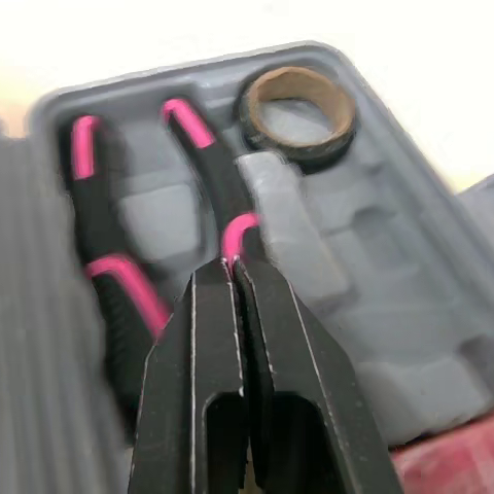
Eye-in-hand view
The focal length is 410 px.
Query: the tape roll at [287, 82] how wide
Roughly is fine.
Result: 4 centimeters
